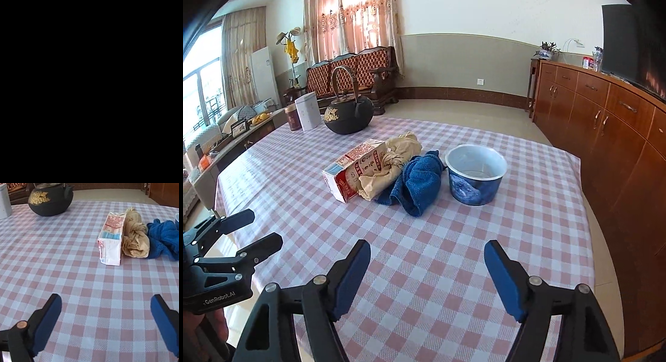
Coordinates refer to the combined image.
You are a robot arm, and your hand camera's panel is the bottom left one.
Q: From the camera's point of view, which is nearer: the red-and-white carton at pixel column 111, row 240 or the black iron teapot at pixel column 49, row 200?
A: the red-and-white carton
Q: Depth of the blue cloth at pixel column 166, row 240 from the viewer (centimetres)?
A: 24.5 centimetres
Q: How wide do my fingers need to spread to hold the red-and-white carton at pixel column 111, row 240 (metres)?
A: 0.036 metres
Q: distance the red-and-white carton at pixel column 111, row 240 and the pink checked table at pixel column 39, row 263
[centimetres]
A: 14.0 centimetres
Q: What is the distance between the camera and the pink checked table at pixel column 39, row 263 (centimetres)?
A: 24.3 centimetres
